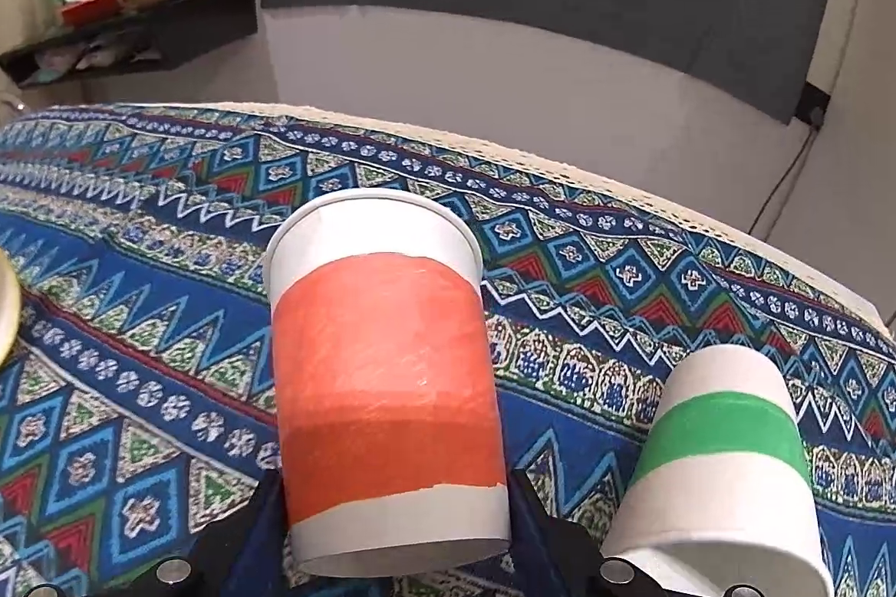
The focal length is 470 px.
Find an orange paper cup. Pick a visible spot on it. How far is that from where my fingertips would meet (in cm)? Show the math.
Where the fingertips would meet: at (391, 494), depth ≈ 12.9 cm
Orange paper cup: at (391, 449), depth ≈ 9.4 cm
Ahead = object depth - fingertip depth = 9.4 - 12.9 = -3.5 cm
Right of the fingertips ≈ 0.0 cm
Down from the fingertips ≈ -1.9 cm
Distance = √(ahead² + right² + down²) = √((-3.5)² + 0.0² + (-1.9)²) = 4.0 cm
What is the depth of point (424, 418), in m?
0.10
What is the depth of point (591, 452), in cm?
16.1
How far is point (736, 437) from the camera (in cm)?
9.5
